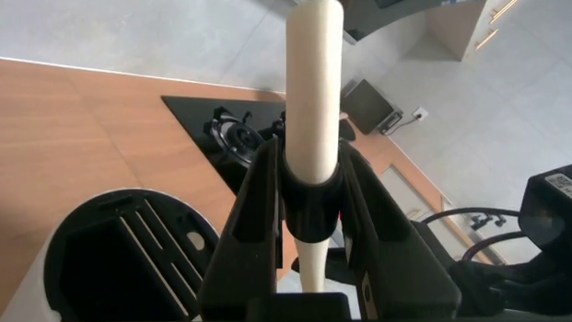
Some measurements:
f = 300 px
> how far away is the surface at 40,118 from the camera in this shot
The depth is 46.1 cm.
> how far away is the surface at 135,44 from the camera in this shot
The depth is 64.3 cm.
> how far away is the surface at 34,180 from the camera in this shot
The depth is 40.8 cm.
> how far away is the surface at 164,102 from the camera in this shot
The depth is 69.4 cm.
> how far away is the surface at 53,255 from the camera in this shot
The depth is 19.1 cm.
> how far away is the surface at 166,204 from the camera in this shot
The depth is 27.8 cm.
